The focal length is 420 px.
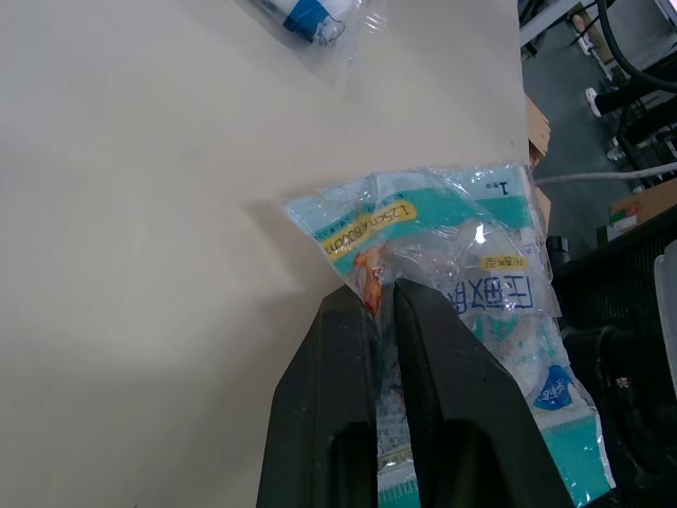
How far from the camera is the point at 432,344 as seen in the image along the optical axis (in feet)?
0.225

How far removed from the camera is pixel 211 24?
122mm

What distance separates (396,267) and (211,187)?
4.9 centimetres

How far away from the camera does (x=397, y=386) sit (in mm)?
92

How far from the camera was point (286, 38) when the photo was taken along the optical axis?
0.139 m

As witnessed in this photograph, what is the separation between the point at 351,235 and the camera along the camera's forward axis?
0.102m

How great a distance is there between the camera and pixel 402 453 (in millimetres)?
92

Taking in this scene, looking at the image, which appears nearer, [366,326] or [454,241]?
[366,326]

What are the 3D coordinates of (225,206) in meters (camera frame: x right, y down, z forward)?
(-0.028, -0.012, 0.103)

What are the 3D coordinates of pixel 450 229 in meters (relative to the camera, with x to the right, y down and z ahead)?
(0.029, -0.007, 0.108)

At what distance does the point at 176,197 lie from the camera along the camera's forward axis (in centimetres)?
9.6

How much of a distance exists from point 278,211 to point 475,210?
0.053m

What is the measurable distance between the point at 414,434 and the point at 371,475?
15 millimetres

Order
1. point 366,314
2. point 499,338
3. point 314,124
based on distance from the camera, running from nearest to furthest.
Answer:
point 366,314
point 499,338
point 314,124

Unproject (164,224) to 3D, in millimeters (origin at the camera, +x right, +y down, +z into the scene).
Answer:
(-39, -7, 92)

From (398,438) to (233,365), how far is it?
0.040 metres

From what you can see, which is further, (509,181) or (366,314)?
(509,181)

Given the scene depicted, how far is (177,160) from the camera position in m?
0.099

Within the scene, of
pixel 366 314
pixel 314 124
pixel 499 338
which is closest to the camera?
pixel 366 314

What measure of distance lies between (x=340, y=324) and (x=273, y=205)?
46 millimetres

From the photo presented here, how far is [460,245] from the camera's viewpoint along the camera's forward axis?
108 millimetres

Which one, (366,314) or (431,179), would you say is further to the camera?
(431,179)

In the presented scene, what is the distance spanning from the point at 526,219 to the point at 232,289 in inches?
3.17
